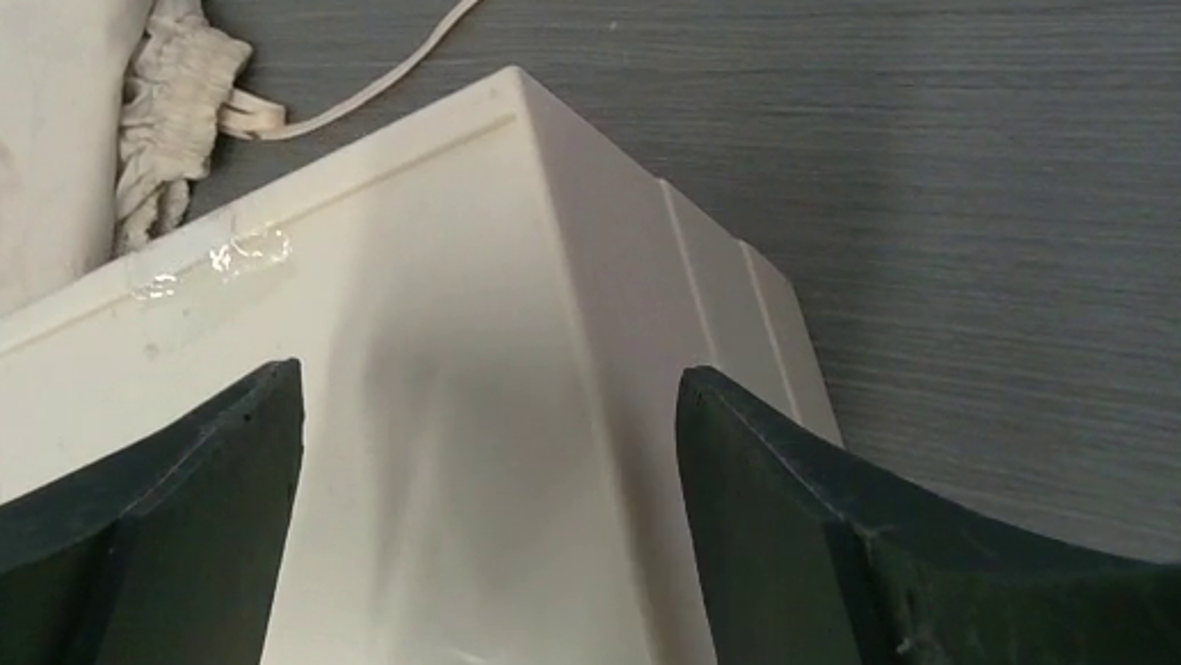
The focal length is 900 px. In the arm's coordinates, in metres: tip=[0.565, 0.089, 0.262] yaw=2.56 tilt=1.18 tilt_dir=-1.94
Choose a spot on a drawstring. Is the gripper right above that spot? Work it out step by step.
Drawstring: pixel (250, 119)
Going straight down, the gripper lands at: (492, 382)
Error right in the picture ≈ -0.275 m
Error up in the picture ≈ 0.196 m
Picture right, in the arm's axes = (cos(yaw), sin(yaw)) = (cos(2.56), sin(2.56)) = (-0.836, 0.549)
Picture up, in the arm's axes = (-sin(yaw), cos(yaw)) = (-0.549, -0.836)
Move = error right · picture right + error up · picture up = -0.275 · (-0.836, 0.549) + 0.196 · (-0.549, -0.836) = (0.122, -0.315) m
Goal = tip + move = (0.565, 0.089) + (0.122, -0.315) = (0.687, -0.226) m
Distance to move = √(0.122² + (-0.315)²) = 0.338 m
Lined up (within 0.02 m)? 0.338 ≥ 0.02, so no
